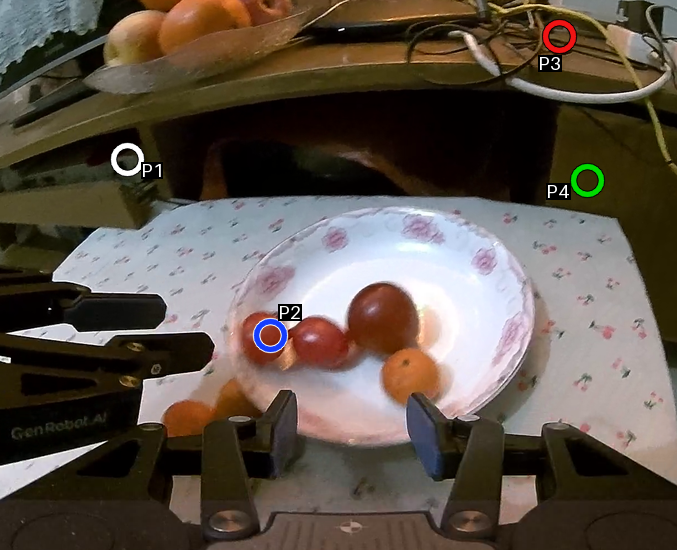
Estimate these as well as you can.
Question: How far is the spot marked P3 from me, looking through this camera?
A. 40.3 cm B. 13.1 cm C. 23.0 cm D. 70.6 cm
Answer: A

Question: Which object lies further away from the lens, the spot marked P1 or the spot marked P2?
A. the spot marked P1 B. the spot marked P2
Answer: A

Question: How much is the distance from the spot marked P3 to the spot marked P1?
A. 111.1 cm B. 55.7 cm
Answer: B

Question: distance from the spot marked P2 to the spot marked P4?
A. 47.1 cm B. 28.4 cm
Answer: B

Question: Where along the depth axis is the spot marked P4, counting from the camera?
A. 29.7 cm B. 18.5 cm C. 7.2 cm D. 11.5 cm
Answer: A

